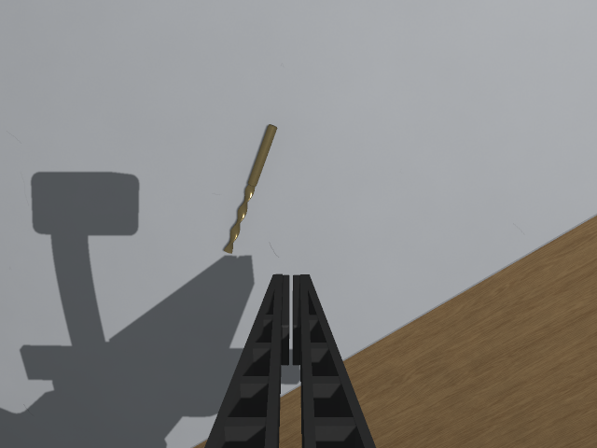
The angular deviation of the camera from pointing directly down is 17°.
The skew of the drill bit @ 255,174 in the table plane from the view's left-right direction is 69°.
